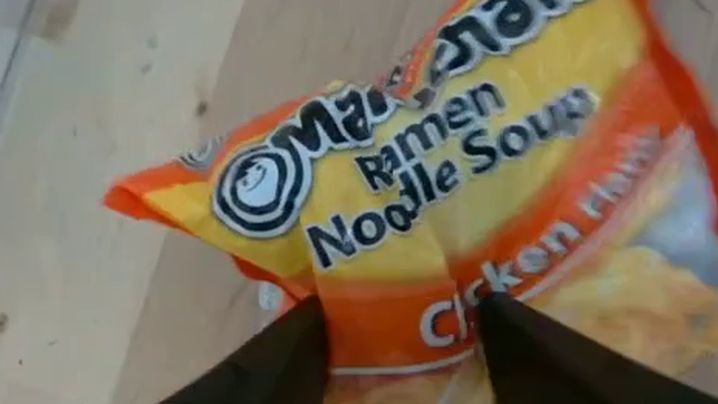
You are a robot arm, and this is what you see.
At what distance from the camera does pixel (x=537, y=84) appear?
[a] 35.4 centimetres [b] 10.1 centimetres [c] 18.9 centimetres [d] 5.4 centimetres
[b]
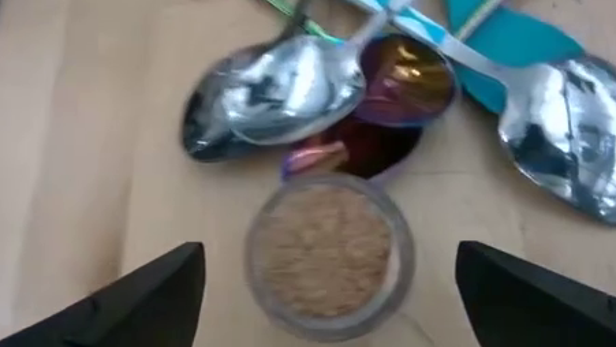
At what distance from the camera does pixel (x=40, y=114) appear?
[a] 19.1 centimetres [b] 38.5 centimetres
[a]
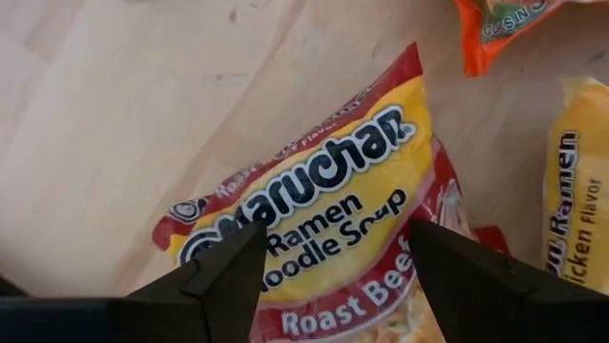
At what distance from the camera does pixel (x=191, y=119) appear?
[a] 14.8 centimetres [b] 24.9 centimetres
[a]
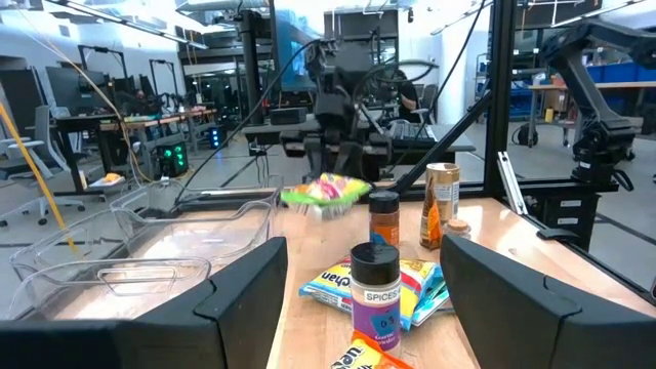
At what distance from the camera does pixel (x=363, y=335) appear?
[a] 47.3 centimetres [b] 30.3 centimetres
[b]
